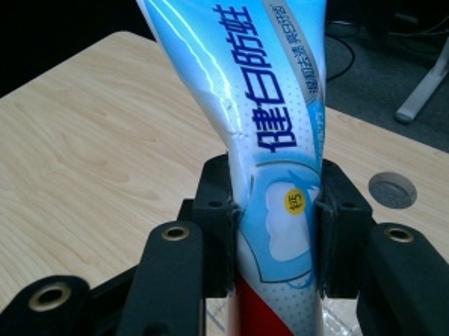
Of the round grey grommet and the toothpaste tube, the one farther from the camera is the round grey grommet.
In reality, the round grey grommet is 5 cm wide.
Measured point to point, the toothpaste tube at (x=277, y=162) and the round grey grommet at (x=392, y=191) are 31 cm apart.
